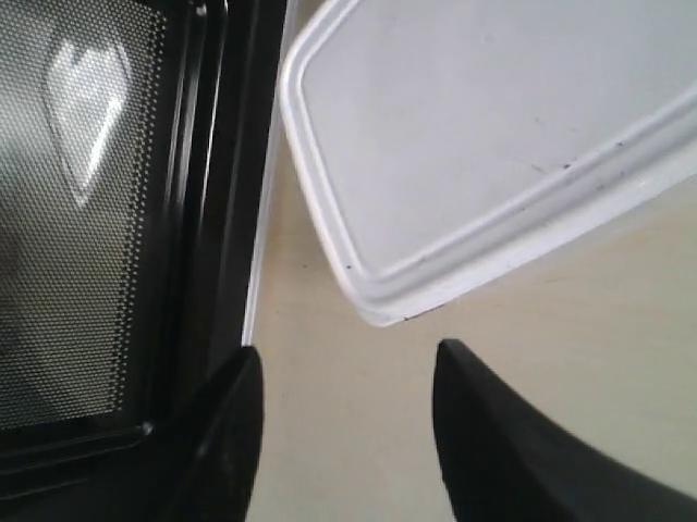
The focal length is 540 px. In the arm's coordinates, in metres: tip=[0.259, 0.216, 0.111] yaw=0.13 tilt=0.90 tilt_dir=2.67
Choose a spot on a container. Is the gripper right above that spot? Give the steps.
Container: at (480, 141)
Going straight down, the gripper lands at: (577, 353)
Offset right in the image ≈ -0.006 m
Offset up in the image ≈ 0.072 m
Image right, in the arm's axes = (cos(yaw), sin(yaw)) = (cos(0.13), sin(0.13)) = (0.992, 0.130)
Image up, in the arm's axes = (-sin(yaw), cos(yaw)) = (-0.130, 0.992)
Move = offset right × image right + offset up × image up = -0.006 × (0.992, 0.130) + 0.072 × (-0.130, 0.992) = (-0.015, 0.071) m
Target = tip + move = (0.259, 0.216) + (-0.015, 0.071) = (0.244, 0.287) m
Length of the move = √((-0.015)² + 0.071²) = 0.073 m
Lined up (within 0.02 m)? 0.073 ≥ 0.02, so no
